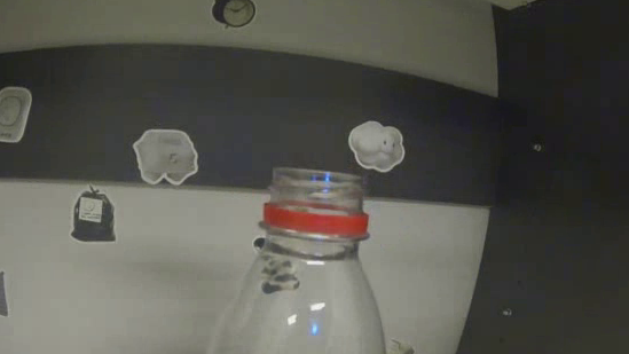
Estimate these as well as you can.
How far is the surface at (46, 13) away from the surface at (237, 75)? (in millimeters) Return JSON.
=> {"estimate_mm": 192}
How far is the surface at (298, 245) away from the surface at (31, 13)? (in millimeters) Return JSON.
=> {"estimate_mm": 334}
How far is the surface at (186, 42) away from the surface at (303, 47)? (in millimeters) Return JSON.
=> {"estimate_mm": 94}
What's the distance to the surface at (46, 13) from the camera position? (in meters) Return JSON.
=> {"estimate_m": 0.225}
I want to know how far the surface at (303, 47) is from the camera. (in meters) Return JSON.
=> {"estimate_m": 0.287}
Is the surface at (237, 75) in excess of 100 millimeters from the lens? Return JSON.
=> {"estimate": true}
